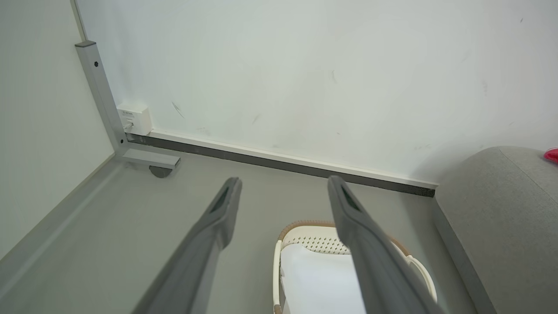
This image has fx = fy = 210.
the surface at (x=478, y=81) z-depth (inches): 22.1
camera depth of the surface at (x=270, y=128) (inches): 28.2
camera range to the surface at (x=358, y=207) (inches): 3.4
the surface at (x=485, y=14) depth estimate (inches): 18.4
